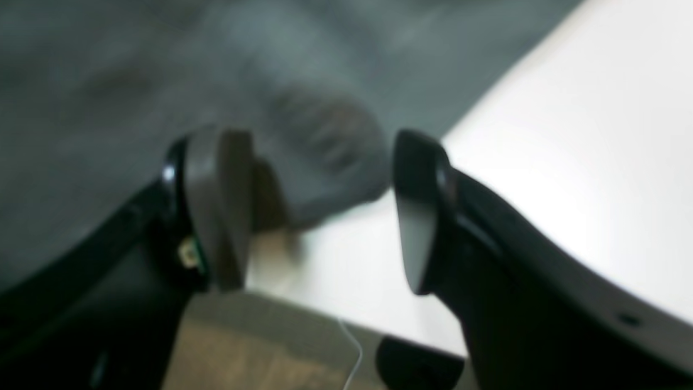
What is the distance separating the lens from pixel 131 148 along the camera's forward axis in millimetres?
124

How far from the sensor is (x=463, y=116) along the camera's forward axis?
0.12 meters

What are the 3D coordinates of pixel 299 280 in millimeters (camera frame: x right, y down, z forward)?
(-15, 28, 125)

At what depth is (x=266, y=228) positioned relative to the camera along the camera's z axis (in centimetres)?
12.0

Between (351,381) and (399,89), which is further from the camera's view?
(351,381)

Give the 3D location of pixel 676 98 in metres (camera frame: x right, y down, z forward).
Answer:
(0.105, -0.031, 0.129)

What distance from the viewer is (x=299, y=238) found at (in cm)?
12.2

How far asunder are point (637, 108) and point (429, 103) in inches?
2.64

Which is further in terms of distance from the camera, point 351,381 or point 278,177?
point 351,381

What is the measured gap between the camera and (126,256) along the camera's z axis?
0.219 ft

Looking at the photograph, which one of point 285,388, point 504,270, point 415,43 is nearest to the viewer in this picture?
point 504,270

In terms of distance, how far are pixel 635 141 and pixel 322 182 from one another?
4.01 inches

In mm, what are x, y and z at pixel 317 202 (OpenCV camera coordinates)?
(-9, 2, 120)

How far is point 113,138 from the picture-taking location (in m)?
0.12

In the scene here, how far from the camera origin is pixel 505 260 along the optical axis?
0.227ft

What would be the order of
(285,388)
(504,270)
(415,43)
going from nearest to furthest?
(504,270) → (415,43) → (285,388)

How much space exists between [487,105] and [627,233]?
0.222ft

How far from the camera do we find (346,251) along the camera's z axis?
0.409 ft

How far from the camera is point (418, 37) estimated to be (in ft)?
0.39

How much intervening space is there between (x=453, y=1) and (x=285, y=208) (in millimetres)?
80

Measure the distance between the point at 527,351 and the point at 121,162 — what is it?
12.5cm

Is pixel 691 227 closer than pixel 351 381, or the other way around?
pixel 691 227
